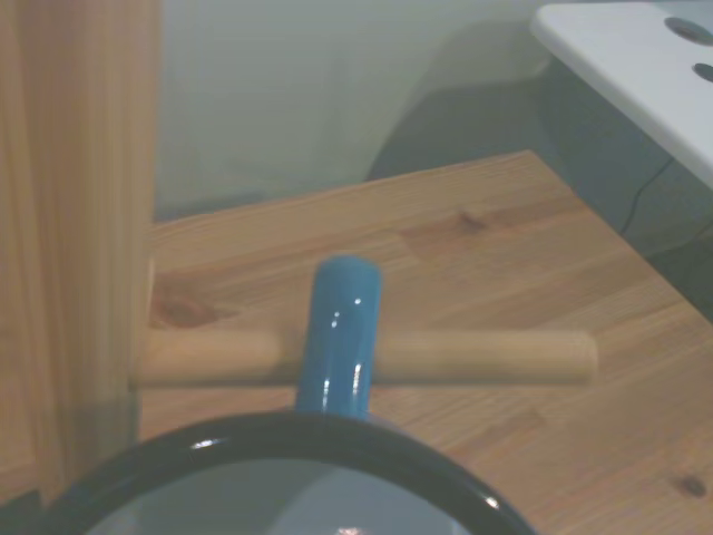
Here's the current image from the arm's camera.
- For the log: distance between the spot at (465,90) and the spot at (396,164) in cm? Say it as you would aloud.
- fourteen centimetres
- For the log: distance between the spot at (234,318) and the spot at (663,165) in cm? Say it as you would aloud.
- one hundred twenty-nine centimetres
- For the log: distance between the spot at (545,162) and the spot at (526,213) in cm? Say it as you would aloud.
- seventy-three centimetres
